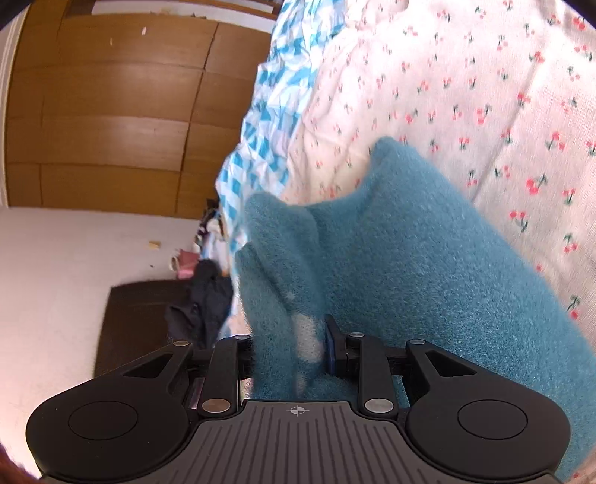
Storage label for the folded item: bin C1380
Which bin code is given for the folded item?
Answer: C1380
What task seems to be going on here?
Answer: Folding or handling fabric on a bed
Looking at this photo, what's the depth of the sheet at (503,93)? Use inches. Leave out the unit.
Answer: 5.7
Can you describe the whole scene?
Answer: A black gripper is at a soft blue-teal piece of fabric lying on a pale sheet printed with small red cherries. Blue-and-white checked cloth lies beyond it. The view is tilted, with brown wooden panels, a pale surface and a dark item with black cloth on it in the background.
